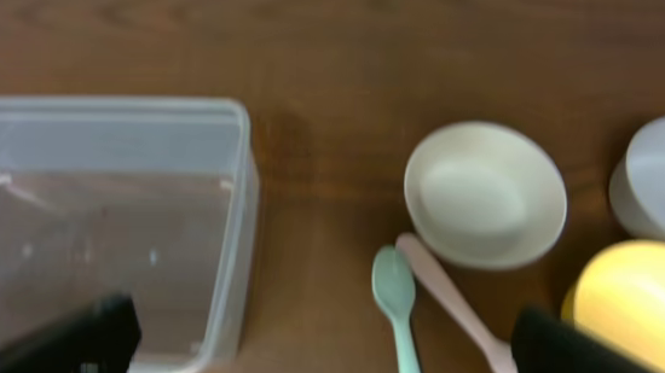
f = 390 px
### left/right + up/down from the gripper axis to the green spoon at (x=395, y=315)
Right 5.8 centimetres; down 14.5 centimetres

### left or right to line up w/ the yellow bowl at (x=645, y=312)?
Right

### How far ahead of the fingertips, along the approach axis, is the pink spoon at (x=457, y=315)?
About 16.2 centimetres

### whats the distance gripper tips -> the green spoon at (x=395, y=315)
About 22.5 centimetres

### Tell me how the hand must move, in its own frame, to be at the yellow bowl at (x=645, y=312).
Right 24.3 centimetres; down 13.5 centimetres; forward 15.6 centimetres

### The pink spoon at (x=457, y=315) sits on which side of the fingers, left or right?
Right

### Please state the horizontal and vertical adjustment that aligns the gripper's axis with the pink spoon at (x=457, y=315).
Right 10.6 centimetres; down 14.4 centimetres

